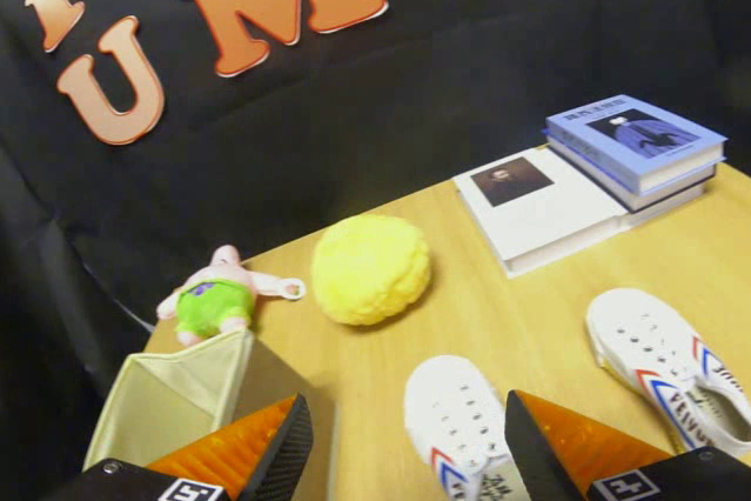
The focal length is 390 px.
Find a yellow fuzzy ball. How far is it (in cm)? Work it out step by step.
Position in the image: (371, 259)
Edges: (310, 273), (429, 265)
Span in pixels = sqrt((429 - 310)^2 + (273 - 265)^2) = 119 px
True span ≈ 14.5 cm
Depth = focal length * true span / span in pixels = 390 * 14.5 / 119 = 47.5 cm
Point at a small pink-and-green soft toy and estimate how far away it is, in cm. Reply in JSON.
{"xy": [209, 308], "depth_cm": 52.4}
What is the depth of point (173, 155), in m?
0.72
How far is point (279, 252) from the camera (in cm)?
76.3
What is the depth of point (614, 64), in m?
0.64
